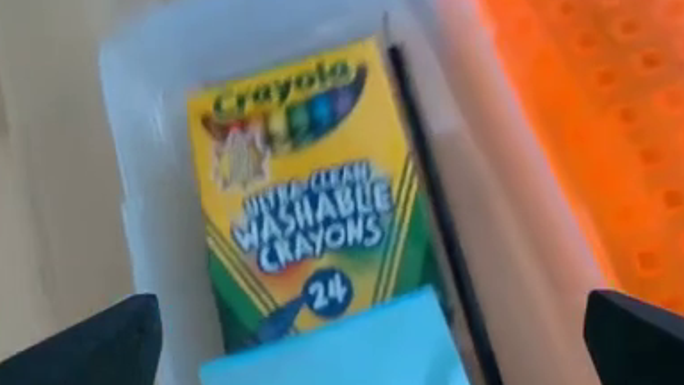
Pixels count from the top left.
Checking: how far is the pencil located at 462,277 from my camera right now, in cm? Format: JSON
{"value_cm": 19.6}
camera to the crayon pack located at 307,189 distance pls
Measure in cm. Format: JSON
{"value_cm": 18.7}
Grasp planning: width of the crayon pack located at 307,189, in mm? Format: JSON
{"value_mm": 72}
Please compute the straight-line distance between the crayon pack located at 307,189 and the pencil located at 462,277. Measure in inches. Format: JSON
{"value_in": 2.4}
